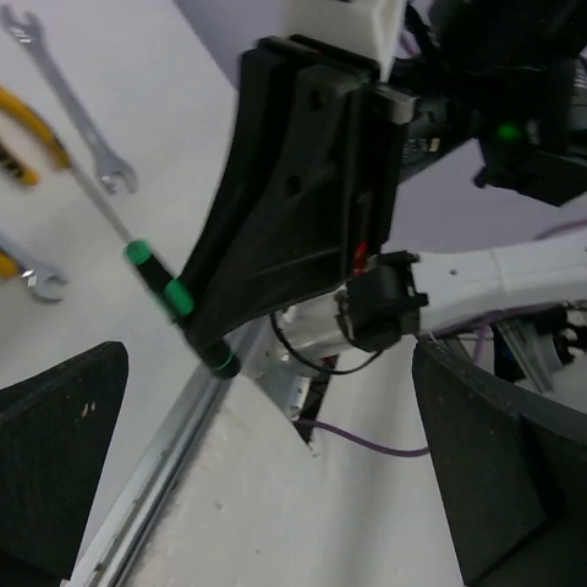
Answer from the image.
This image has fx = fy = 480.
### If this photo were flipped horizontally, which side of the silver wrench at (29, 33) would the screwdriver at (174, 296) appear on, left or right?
left

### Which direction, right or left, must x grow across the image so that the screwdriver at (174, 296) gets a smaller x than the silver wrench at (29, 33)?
left

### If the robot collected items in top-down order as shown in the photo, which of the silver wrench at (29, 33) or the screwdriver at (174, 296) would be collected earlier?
the silver wrench

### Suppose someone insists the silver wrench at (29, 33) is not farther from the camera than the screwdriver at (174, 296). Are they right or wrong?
wrong

